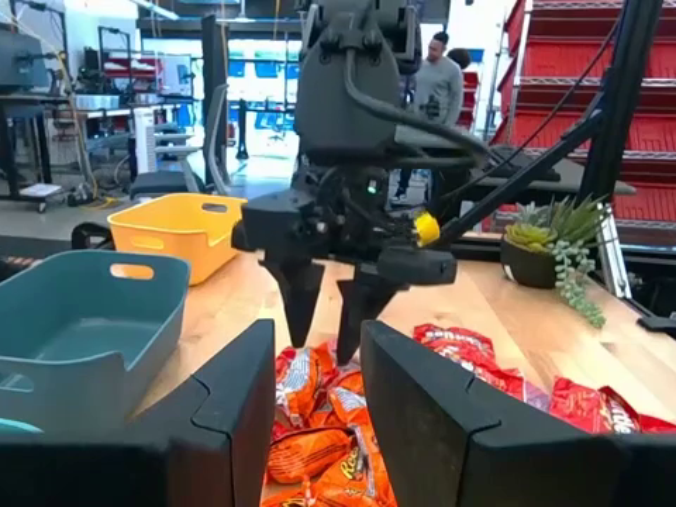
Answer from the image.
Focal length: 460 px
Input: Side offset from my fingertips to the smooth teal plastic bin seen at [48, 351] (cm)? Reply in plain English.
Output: The TCP must translate sideways to align with the smooth teal plastic bin seen at [48, 351], by 23.4 centimeters to the left.
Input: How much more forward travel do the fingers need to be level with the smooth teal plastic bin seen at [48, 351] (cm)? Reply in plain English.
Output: Depth-wise, along the approach, the smooth teal plastic bin seen at [48, 351] lies in front of the fingers by 27.4 centimeters.
